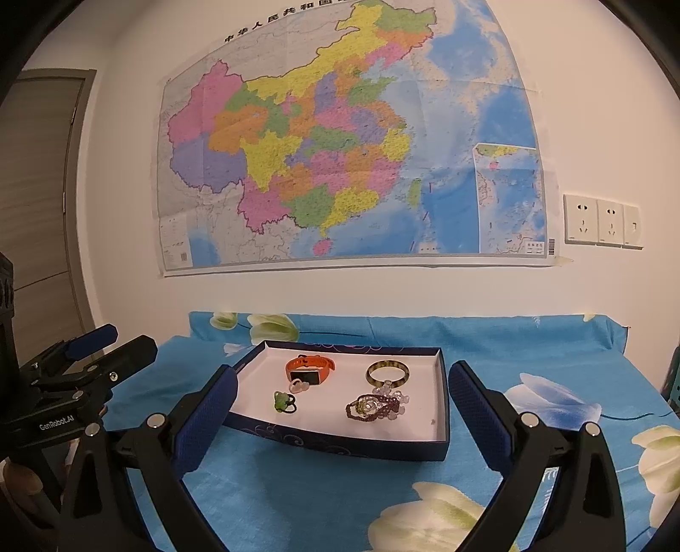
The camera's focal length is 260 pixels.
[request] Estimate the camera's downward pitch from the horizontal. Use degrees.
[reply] 13°
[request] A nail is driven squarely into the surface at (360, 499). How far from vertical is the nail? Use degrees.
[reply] 0°
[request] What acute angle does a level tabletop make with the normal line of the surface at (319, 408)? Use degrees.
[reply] 90°
